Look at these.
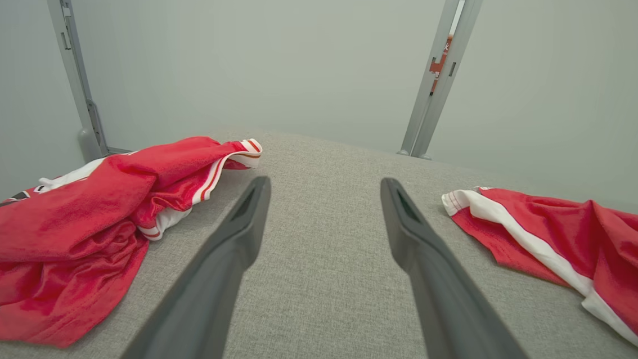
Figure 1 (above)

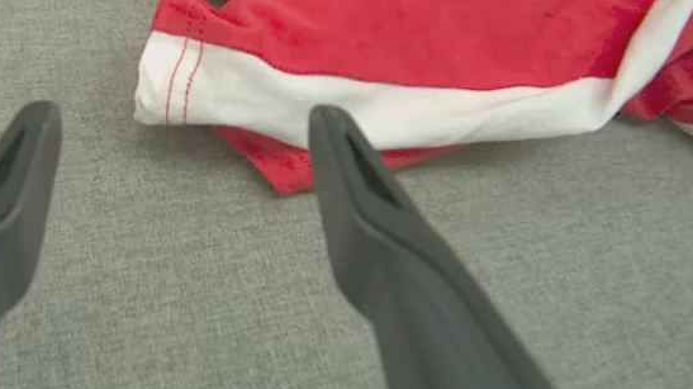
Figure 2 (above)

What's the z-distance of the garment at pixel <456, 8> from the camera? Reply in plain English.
Somewhere near 0.229 m.

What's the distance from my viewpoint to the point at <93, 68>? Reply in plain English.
Its depth is about 0.196 m.

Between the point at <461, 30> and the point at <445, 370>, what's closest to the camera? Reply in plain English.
Closer: the point at <445, 370>

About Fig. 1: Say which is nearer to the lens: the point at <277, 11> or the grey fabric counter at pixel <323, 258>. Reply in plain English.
It's the grey fabric counter at pixel <323, 258>.

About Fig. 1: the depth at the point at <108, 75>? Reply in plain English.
It's about 0.802 m away.

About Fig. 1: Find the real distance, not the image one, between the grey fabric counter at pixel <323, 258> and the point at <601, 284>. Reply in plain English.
My estimate is 0.253 m.

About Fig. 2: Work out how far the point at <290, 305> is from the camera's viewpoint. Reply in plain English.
0.189 m, roughly.

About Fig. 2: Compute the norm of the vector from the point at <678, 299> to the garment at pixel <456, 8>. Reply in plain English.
Estimated: 0.131 m.

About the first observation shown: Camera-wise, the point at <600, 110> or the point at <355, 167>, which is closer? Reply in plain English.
I'd say the point at <355, 167>.

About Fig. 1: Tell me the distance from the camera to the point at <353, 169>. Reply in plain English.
Roughly 0.401 m.

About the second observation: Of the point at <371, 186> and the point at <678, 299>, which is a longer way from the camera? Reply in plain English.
The point at <678, 299>.

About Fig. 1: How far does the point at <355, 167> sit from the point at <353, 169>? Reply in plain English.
About 0.009 m apart.

